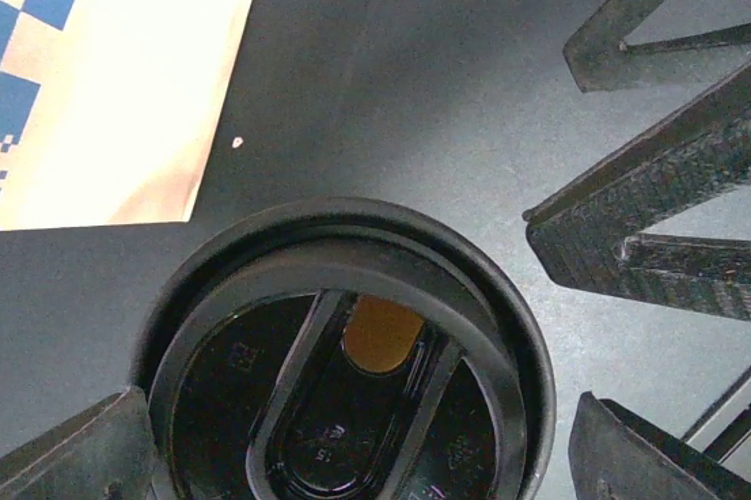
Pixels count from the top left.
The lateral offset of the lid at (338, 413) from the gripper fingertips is 0.5 centimetres left.
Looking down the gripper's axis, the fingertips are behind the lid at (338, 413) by 0.5 centimetres.
